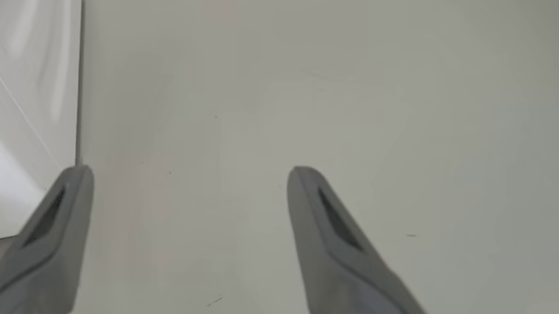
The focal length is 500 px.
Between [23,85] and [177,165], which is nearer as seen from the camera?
[23,85]

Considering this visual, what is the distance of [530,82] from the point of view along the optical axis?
0.597 m

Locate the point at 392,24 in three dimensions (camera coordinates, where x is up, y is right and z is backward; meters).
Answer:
(0.168, 0.139, -0.663)

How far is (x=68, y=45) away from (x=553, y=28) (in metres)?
0.587

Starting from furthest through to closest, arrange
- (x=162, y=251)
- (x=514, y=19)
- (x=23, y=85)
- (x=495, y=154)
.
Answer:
(x=514, y=19) > (x=495, y=154) > (x=162, y=251) > (x=23, y=85)

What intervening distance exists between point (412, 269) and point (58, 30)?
46.4 cm

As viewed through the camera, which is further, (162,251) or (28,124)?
(162,251)

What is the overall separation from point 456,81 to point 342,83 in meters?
0.122

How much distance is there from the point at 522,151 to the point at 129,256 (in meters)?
0.404

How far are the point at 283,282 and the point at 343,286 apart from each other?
39.2 cm

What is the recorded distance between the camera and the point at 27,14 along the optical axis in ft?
1.478

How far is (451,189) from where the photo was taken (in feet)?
1.713

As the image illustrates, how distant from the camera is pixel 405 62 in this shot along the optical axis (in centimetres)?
62.1

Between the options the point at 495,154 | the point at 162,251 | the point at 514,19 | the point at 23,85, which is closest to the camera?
the point at 23,85

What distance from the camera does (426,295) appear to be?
461mm

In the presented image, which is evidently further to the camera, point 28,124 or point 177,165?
point 177,165

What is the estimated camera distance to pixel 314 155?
1.793 ft

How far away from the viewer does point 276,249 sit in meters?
0.485

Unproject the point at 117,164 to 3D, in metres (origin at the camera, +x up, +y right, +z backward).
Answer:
(-0.009, -0.186, -0.546)

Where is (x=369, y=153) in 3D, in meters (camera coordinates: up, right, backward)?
(0.003, 0.090, -0.548)

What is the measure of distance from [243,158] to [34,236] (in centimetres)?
46.6

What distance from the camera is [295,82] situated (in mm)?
611

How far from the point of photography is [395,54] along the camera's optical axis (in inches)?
24.82
